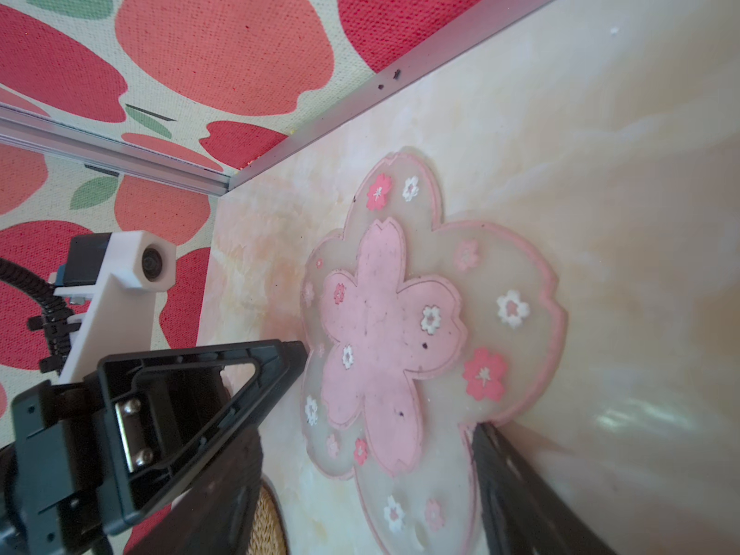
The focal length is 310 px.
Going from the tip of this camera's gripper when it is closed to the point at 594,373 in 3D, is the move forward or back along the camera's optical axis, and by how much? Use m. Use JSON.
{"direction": "back", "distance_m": 0.017}

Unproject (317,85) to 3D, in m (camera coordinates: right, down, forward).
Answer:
(-0.041, -0.139, 0.235)

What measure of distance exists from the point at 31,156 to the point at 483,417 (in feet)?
1.98

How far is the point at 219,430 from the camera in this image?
0.14 m

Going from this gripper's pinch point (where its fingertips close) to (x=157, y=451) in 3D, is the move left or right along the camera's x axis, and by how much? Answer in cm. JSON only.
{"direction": "left", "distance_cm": 9.2}

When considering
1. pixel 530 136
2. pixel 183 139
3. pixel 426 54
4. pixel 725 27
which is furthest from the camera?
pixel 183 139

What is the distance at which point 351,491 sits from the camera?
147mm

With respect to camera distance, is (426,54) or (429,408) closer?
(429,408)

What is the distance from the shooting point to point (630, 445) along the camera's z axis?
0.238ft

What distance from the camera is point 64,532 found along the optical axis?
118 millimetres

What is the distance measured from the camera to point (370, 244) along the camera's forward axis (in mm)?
153

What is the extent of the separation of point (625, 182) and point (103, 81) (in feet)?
1.32

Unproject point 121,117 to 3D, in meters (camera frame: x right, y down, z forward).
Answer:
(-0.288, -0.174, 0.352)

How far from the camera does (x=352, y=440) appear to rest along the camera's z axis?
149mm

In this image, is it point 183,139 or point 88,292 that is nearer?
point 88,292

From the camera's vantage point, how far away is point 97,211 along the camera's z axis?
17.52 inches

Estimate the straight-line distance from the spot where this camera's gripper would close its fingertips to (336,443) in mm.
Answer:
71

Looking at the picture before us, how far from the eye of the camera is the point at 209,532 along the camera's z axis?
6.7 cm

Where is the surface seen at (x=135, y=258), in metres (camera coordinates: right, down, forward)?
(-0.134, -0.011, 0.176)

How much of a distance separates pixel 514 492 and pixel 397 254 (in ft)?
0.29

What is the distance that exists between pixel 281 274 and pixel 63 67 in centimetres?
27.0

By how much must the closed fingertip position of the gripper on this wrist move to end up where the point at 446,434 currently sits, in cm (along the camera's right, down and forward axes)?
(2.8, 0.4, 1.3)

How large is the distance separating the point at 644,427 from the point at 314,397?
5.81 inches

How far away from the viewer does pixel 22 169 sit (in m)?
0.40

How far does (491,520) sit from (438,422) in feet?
0.10

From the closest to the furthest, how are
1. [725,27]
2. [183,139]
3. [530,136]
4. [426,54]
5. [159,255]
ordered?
[725,27]
[530,136]
[426,54]
[159,255]
[183,139]

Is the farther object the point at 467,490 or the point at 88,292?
the point at 88,292
